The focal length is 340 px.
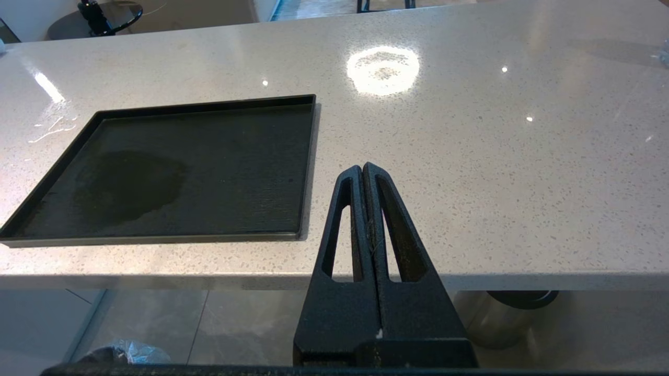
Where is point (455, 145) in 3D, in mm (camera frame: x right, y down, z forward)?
(150, -59, 424)

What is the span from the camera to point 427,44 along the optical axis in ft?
1.94

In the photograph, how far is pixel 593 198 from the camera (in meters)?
0.35

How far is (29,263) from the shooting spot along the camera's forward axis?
371 millimetres

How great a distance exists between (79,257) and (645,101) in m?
0.72

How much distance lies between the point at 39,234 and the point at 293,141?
0.32 metres

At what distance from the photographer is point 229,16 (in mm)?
2071

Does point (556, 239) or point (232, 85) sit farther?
point (232, 85)

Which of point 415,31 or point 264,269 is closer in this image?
point 264,269

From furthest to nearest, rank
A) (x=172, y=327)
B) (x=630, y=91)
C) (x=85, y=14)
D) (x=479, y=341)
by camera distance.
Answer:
1. (x=85, y=14)
2. (x=172, y=327)
3. (x=479, y=341)
4. (x=630, y=91)

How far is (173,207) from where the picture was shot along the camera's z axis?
40.2cm

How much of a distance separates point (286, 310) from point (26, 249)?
84.7 cm

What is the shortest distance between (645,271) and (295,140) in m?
0.39

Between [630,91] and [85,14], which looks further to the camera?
[85,14]

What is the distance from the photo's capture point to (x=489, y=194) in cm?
36.9

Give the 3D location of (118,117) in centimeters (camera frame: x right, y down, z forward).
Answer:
(-35.0, -12.0, 53.3)

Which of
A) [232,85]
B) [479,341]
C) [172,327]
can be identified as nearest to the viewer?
[232,85]

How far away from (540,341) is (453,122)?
2.851ft

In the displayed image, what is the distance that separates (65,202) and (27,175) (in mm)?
108

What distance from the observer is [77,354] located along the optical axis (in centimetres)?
108.5

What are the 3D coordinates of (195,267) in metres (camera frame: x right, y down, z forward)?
(-0.146, 0.078, 0.347)

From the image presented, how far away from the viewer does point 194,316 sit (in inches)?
45.71

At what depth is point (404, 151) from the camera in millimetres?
426
